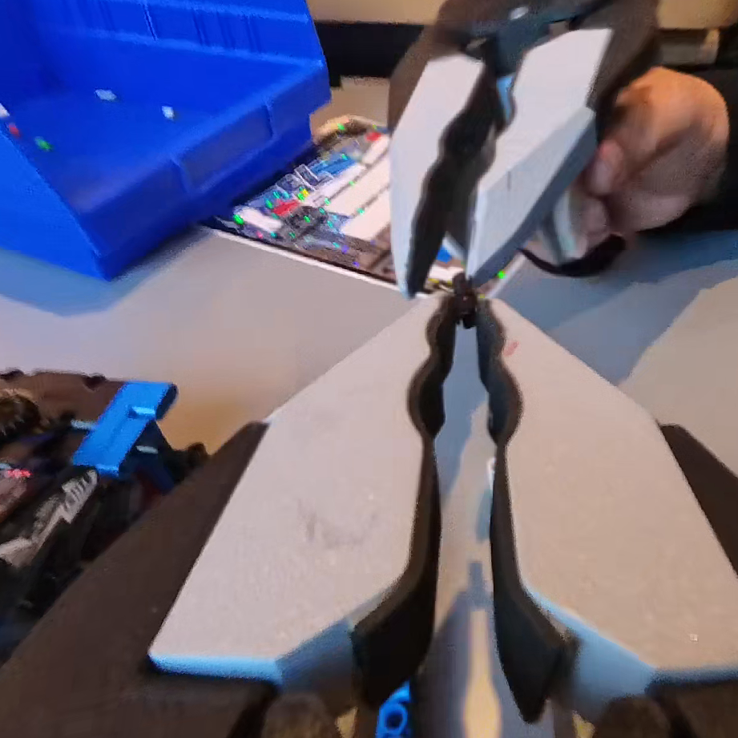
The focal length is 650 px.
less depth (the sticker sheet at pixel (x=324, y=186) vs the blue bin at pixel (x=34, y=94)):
The sticker sheet
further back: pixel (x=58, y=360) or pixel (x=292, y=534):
Pixel (x=58, y=360)
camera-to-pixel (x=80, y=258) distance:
36.3 cm
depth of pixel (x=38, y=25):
56.4 cm
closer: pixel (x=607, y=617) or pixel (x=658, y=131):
Pixel (x=607, y=617)
